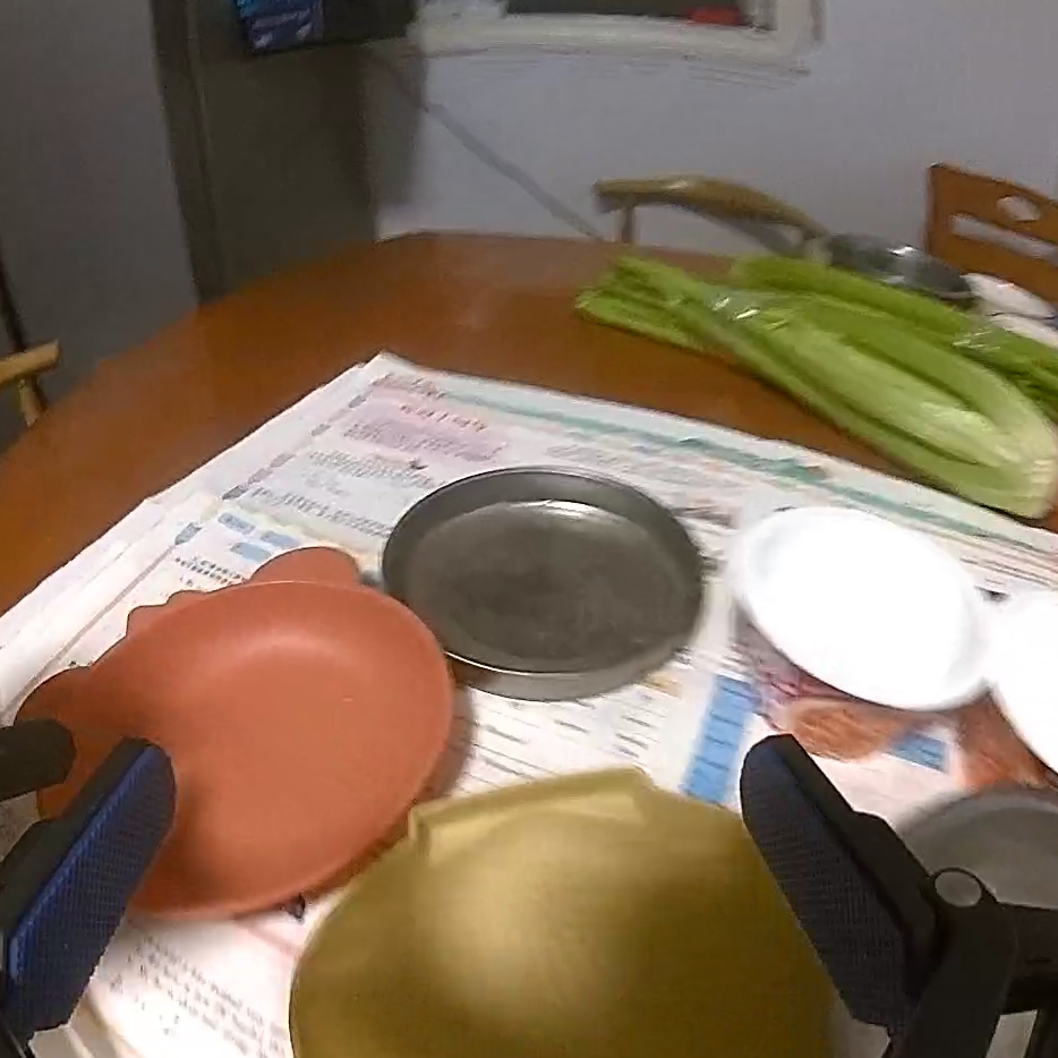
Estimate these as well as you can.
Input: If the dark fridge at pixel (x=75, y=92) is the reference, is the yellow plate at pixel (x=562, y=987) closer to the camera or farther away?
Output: closer
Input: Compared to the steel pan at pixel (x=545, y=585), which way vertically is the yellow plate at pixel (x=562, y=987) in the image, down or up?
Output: down
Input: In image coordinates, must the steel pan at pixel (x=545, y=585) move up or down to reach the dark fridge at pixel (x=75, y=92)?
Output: up
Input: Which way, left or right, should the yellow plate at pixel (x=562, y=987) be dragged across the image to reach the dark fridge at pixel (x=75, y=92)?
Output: left
